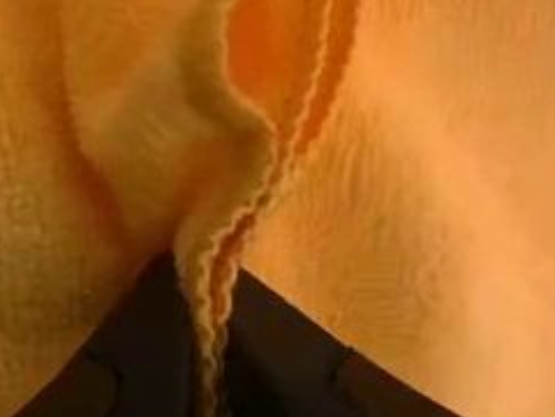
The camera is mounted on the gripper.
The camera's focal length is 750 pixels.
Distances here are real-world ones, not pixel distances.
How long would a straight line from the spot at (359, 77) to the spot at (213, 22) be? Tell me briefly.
Just about 0.044m.
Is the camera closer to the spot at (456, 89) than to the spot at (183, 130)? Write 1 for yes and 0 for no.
0
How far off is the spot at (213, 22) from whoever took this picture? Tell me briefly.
I'd estimate 0.100m.
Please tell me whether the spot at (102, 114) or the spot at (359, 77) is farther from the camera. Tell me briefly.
The spot at (359, 77), by depth.
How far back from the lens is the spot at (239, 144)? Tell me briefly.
0.101m, roughly.
